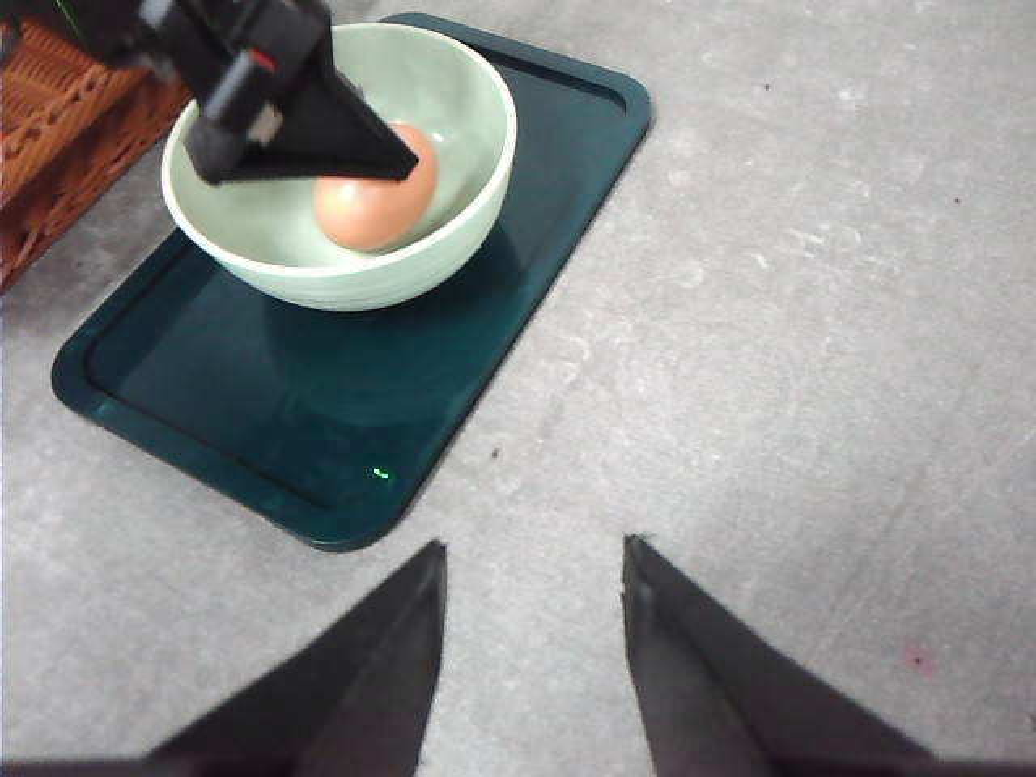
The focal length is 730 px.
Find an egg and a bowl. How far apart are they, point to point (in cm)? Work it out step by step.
Egg: at (365, 214), depth ≈ 28.4 cm
Bowl: at (423, 80), depth ≈ 30.7 cm
Gap in the image plane ≈ 6.4 cm
Depth gap = 30.7 - 28.4 = 2.3 cm
Straight-line distance = √(gap in the image plane² + depth gap²) = √(6.4² + 2.3²) = 6.8 cm
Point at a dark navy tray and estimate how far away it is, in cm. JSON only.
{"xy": [318, 416], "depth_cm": 28.5}
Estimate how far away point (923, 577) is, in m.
0.251
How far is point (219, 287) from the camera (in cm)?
31.8
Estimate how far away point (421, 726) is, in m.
0.104
